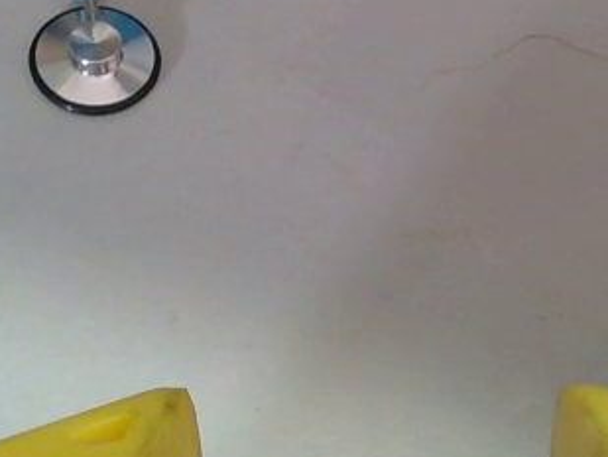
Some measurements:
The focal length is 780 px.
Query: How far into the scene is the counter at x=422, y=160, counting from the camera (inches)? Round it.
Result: 12
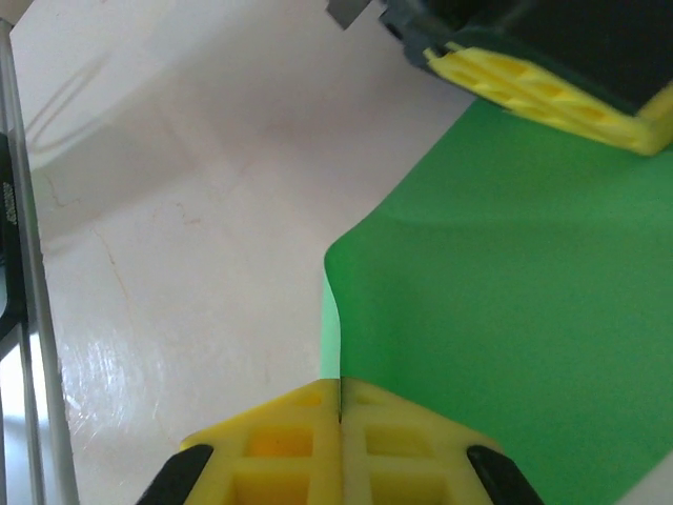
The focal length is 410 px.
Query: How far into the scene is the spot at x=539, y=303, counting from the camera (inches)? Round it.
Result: 4
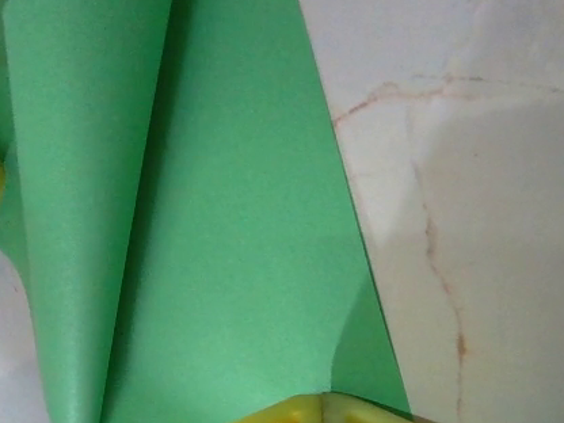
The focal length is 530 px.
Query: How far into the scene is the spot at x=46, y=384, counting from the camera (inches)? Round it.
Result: 5
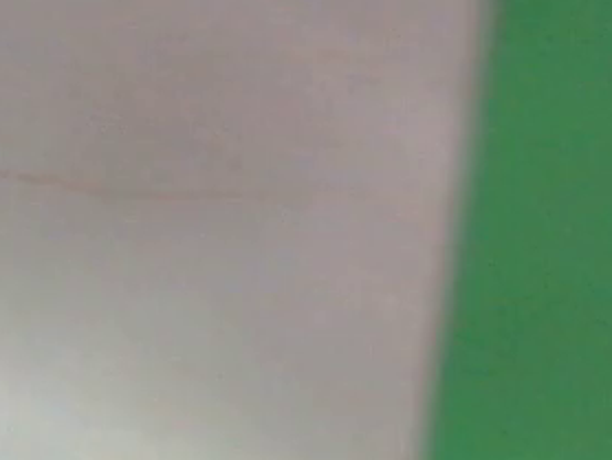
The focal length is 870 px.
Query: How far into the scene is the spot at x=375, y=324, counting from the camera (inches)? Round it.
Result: 5
